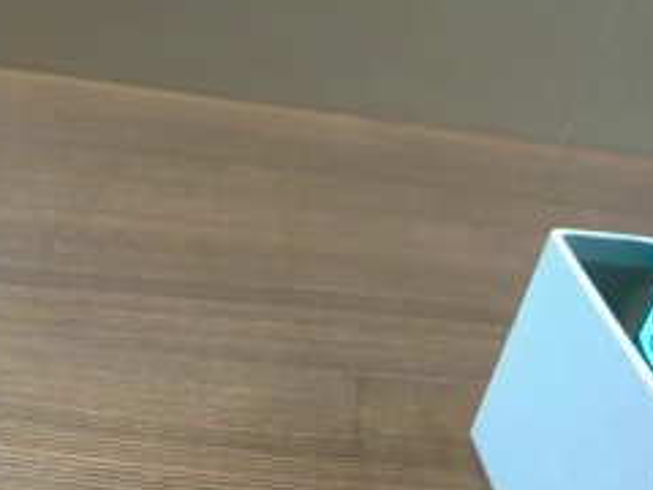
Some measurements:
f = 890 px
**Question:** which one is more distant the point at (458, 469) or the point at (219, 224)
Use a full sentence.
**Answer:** Given the point at (458, 469) and the point at (219, 224), the farther one from the lens is the point at (219, 224).

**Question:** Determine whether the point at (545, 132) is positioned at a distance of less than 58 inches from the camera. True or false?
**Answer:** true

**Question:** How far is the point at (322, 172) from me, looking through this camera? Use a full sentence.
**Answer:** The camera sees the point at (322, 172) at a depth of 21.8 inches.

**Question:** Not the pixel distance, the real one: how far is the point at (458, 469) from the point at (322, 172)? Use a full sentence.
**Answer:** The actual distance between the point at (458, 469) and the point at (322, 172) is close to 9.5 inches.

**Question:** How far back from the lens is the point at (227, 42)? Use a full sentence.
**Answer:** The camera is separated from the point at (227, 42) by 23.4 inches.

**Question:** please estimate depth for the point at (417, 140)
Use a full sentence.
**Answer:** The distance from the camera to the point at (417, 140) is 24.5 inches.

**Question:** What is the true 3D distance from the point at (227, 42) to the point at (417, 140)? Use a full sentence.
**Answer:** The straight-line distance between the point at (227, 42) and the point at (417, 140) is 5.8 inches.

